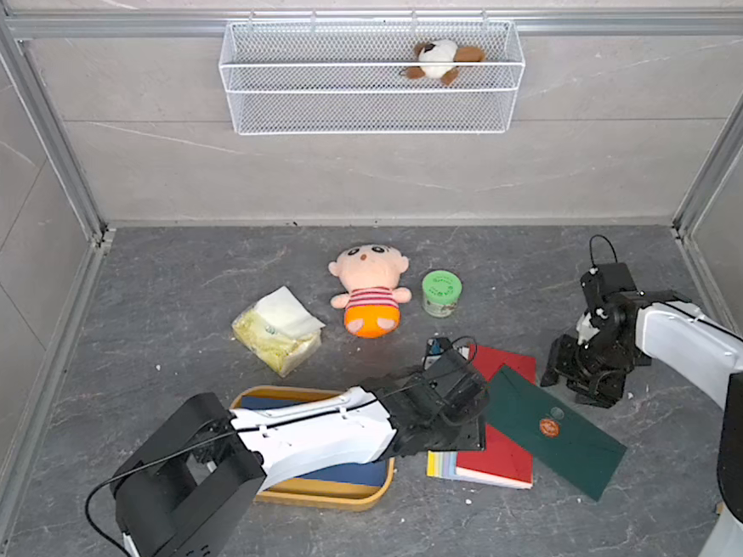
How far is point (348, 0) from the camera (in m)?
0.920
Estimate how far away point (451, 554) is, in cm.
83.7
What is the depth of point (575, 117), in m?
1.083
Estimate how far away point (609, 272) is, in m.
0.806
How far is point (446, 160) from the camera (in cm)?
115.8
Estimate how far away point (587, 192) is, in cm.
120.6
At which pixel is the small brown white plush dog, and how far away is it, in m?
(428, 51), 0.891 m
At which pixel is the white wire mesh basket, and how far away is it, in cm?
(415, 75), 89.9 cm
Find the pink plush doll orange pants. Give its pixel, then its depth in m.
(371, 271), 1.050 m
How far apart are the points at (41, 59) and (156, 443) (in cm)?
77.4
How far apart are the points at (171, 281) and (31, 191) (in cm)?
27.4
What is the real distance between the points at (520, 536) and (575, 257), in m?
0.545
